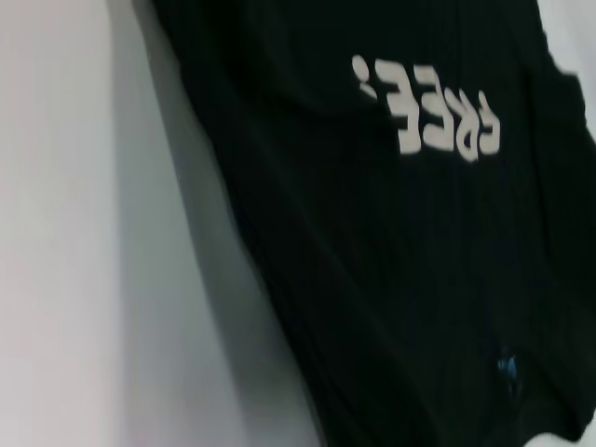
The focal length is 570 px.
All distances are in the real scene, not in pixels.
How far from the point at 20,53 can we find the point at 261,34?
0.11 meters

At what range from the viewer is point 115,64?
0.19m

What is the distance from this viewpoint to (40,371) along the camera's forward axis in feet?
0.51

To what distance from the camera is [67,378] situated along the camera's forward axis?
16.1cm

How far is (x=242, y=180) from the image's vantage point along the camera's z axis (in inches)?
8.80

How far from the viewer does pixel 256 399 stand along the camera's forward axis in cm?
20.9

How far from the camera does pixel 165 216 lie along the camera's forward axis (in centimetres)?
19.6

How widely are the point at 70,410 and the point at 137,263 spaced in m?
0.05

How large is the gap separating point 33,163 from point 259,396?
11.2 centimetres

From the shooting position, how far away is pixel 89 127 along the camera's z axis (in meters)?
0.18

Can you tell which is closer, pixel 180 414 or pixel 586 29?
pixel 180 414

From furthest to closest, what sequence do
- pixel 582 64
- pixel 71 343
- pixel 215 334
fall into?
pixel 582 64
pixel 215 334
pixel 71 343

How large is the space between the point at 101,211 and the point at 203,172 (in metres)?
0.05

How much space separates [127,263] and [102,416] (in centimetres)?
4.6

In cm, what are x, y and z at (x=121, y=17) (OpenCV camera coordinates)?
(-5.9, -7.4, 20.0)

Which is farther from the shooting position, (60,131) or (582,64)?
(582,64)

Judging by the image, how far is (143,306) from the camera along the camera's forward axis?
18.3 centimetres

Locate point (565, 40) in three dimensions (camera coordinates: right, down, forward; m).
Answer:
(0.301, -0.206, 0.630)

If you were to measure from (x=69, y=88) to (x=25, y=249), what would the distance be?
0.05 meters

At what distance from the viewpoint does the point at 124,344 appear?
175 mm

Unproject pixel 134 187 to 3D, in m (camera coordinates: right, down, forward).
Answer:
(-0.052, -0.013, 0.190)

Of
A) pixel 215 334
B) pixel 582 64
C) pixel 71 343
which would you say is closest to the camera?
pixel 71 343

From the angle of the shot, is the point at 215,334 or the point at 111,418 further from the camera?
the point at 215,334
